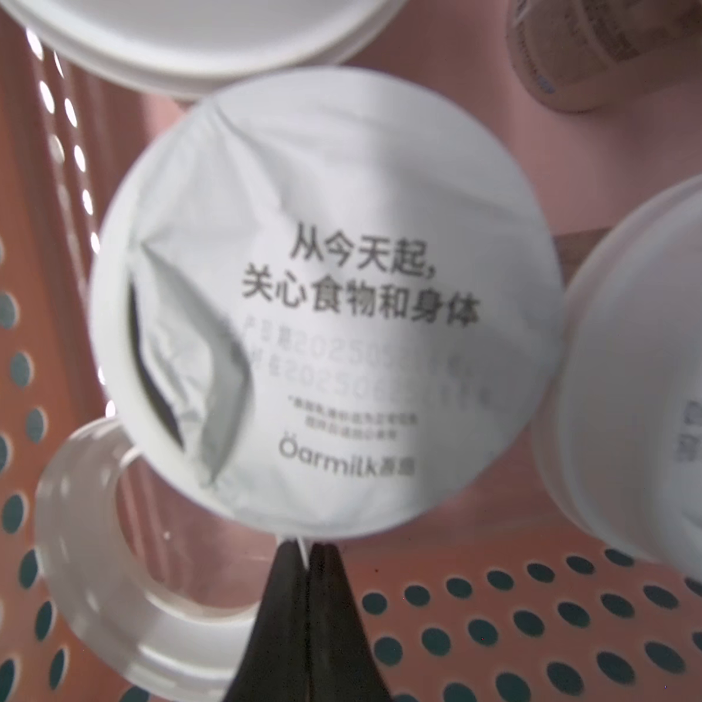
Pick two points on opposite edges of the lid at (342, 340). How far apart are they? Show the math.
Actual size ≈ 7.5 cm
Edges: (226, 89), (422, 513)
Apparent size = √((422 - 226)² + (513 - 89)²) = 467 px
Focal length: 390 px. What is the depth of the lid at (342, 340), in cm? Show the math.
Depth = focal length · actual size / apparent size = 390 · 7.5 / 467 = 6.3 cm
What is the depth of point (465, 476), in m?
0.071
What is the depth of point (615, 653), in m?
0.123
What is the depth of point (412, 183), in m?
0.063
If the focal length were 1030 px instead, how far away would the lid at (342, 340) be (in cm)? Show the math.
Depth = focal length · actual size / apparent size = 1030 · 7.5 / 467 = 16.5 cm
